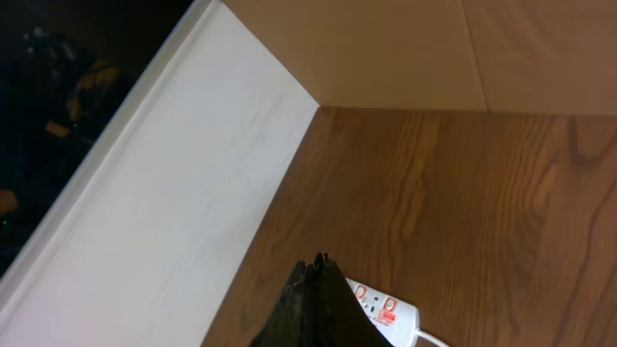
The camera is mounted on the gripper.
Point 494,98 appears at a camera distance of 55.0 centimeters.
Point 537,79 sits 47.1 centimeters from the camera.
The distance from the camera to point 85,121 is 219.4 centimeters.
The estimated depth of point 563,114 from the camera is 50.6 centimeters.
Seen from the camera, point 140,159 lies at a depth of 53.9 centimeters.
